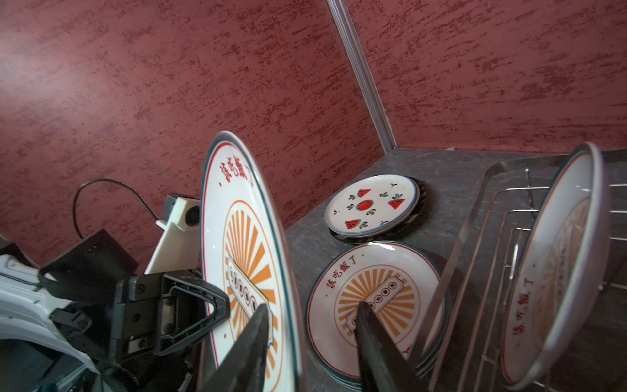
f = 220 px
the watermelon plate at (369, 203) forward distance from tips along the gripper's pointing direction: 14.7 in
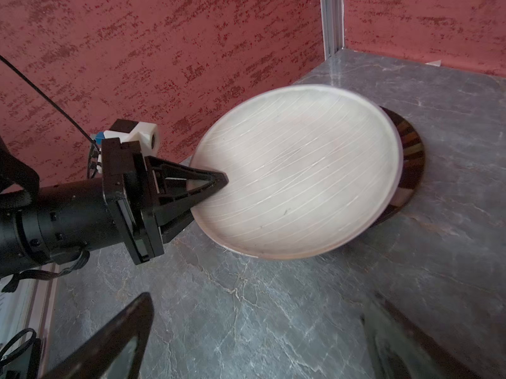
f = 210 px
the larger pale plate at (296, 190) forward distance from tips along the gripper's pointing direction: 4.5 in
